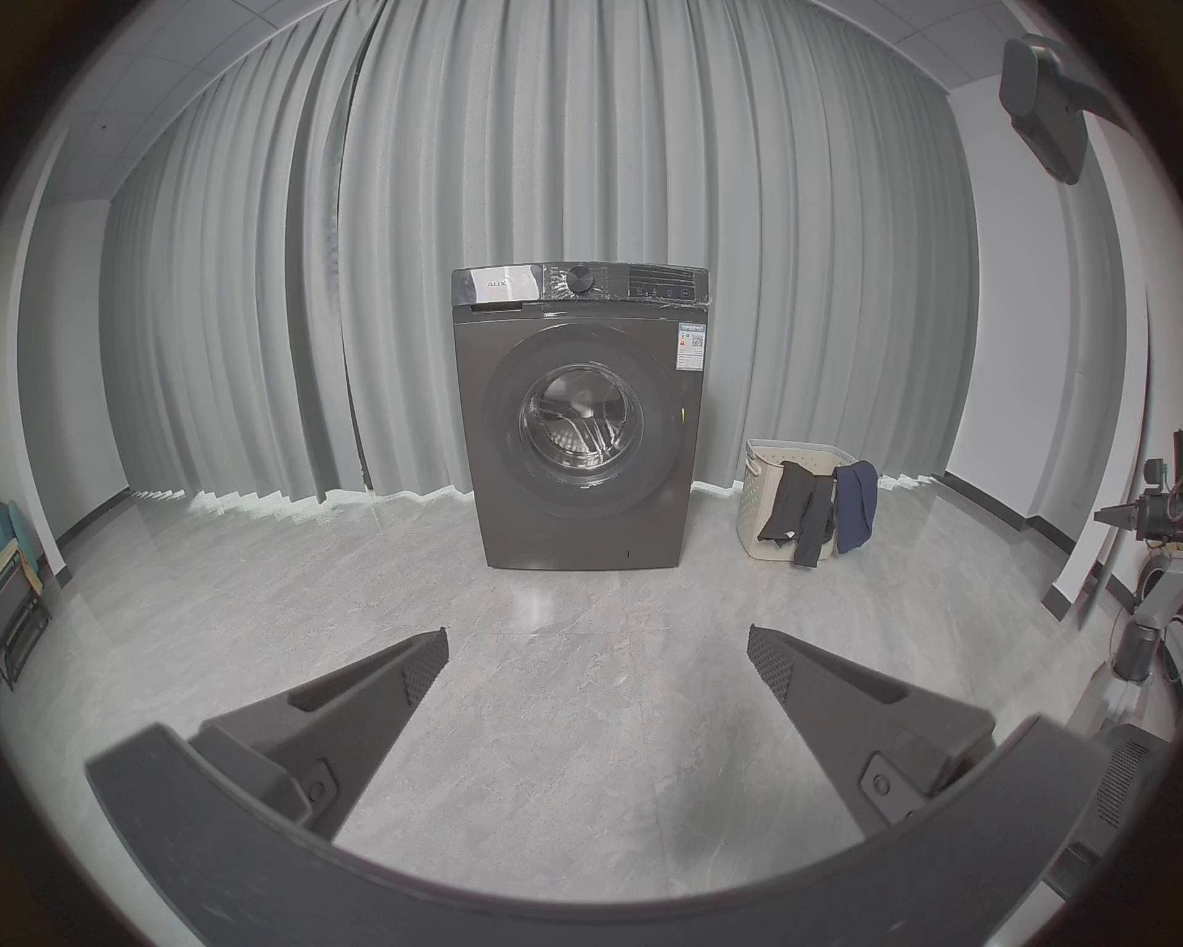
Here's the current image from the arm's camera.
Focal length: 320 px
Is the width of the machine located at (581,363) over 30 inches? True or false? false
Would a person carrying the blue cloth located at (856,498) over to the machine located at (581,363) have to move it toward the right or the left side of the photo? left
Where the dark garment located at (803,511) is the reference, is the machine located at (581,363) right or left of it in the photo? left
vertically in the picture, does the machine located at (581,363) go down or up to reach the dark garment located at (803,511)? down
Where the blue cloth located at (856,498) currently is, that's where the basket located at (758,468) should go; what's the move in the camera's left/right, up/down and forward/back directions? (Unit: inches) right: 11.0, down: 3.5, back: 5.3
